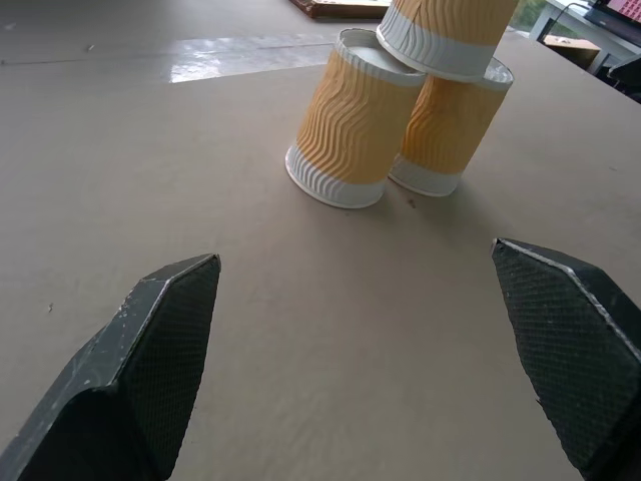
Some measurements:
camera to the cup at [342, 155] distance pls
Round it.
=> It's 23 cm away.
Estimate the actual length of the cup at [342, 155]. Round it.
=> Probably 9 cm.
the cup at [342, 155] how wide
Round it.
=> I'd estimate 6 cm.
